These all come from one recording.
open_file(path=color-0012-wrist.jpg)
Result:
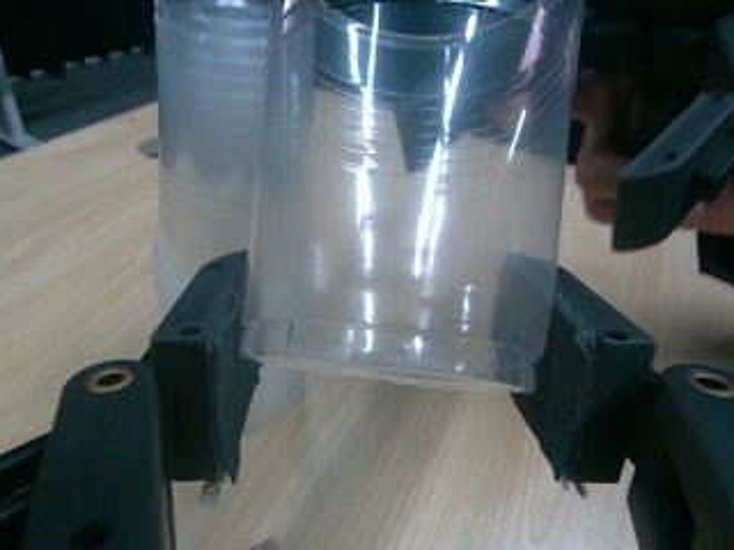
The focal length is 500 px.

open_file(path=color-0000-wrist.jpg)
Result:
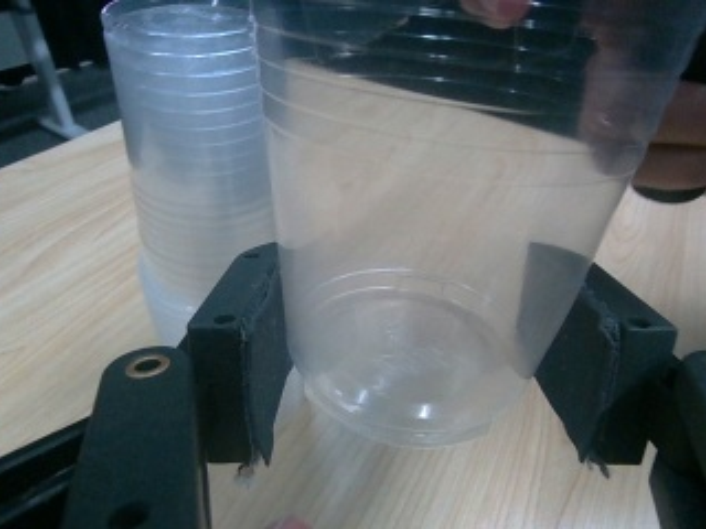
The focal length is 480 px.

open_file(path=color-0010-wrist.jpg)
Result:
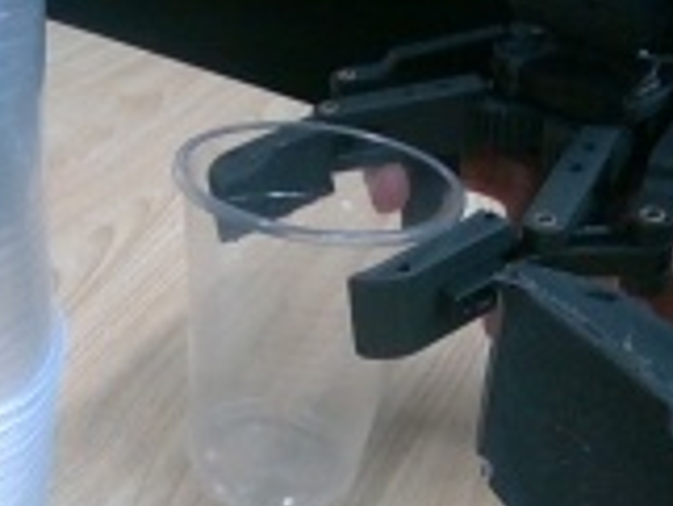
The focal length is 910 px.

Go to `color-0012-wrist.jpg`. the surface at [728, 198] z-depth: 22.7 cm
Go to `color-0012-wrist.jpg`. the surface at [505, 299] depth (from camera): 7.6 cm
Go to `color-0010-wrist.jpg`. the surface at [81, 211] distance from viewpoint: 44.1 cm
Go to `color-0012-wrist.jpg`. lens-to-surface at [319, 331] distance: 7.5 cm
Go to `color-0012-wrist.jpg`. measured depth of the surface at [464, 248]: 7.5 cm
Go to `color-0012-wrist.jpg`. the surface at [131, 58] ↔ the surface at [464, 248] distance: 277.1 cm
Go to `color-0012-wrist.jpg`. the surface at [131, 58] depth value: 235.5 cm
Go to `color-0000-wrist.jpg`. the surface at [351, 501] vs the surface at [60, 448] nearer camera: The surface at [60, 448]
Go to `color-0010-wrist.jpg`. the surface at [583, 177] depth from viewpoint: 23.5 cm
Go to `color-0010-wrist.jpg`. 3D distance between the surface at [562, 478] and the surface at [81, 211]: 38.1 cm
